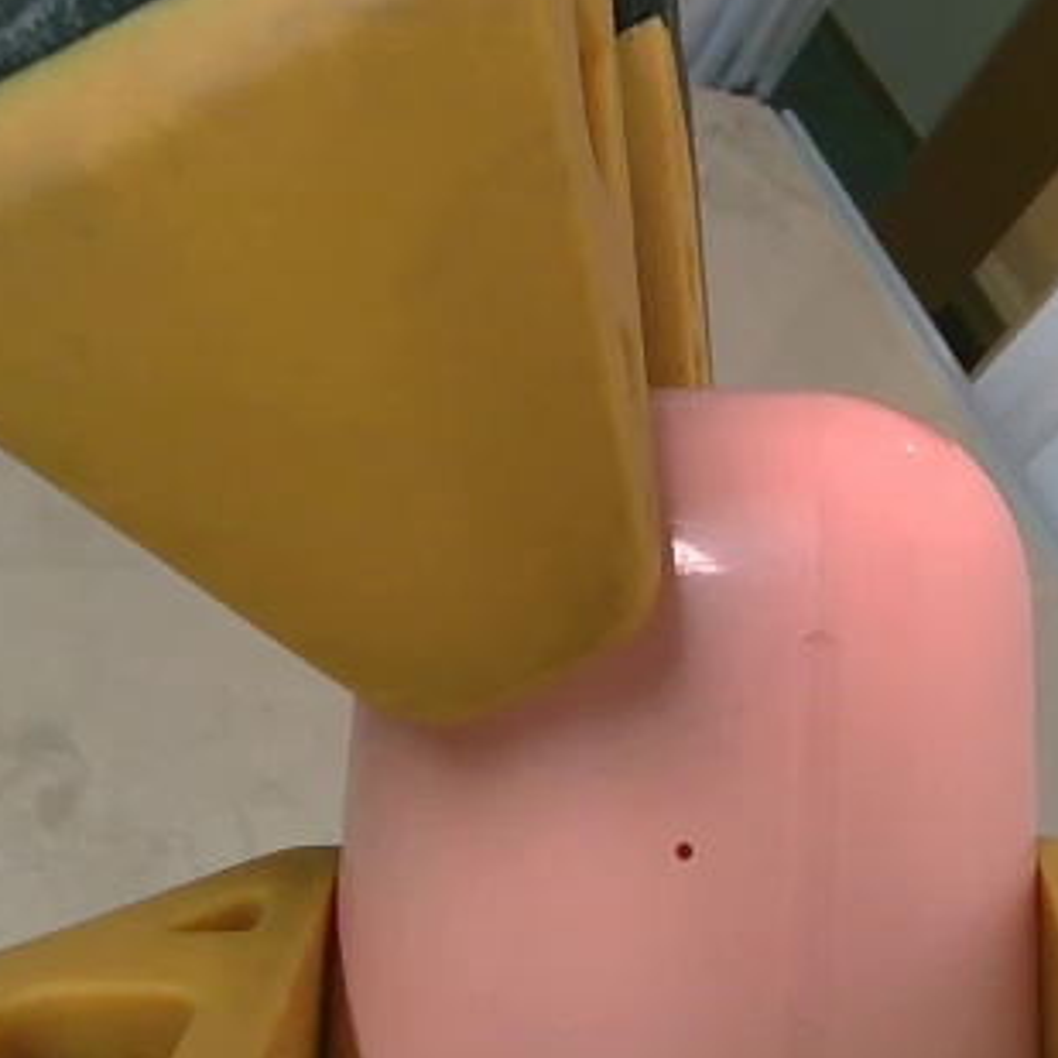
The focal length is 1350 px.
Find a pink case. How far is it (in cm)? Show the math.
Pixel: (724, 751)
Opposite edges: (347, 825), (1035, 825)
Size in pixels = 1035 - 347 = 688 px
Actual size ≈ 4.3 cm
Distance from the camera = focal length · actual size / size in pixels = 1350 · 4.3 / 688 = 8.4 cm
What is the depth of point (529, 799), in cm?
7.9
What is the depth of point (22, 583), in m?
0.39
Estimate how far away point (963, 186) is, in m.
1.93
